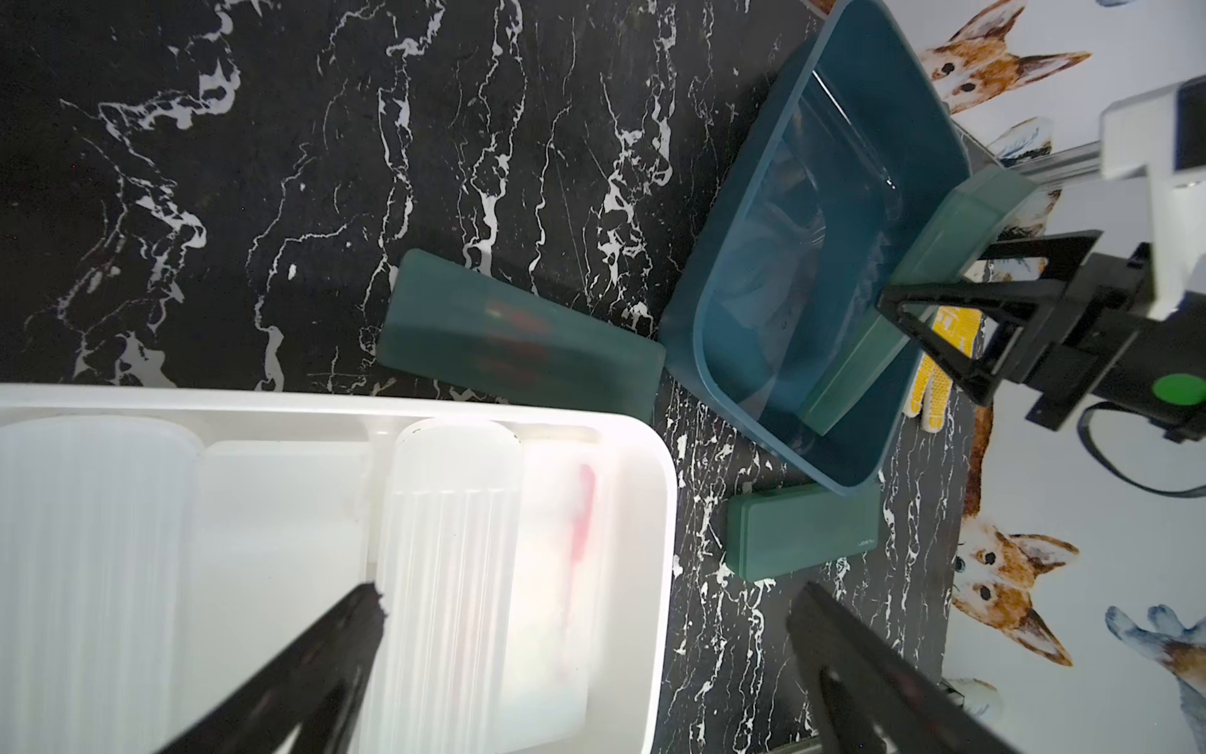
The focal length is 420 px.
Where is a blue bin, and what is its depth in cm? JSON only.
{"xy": [852, 161], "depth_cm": 44.3}
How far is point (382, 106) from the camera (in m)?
0.26
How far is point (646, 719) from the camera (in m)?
0.28
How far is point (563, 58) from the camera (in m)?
0.31
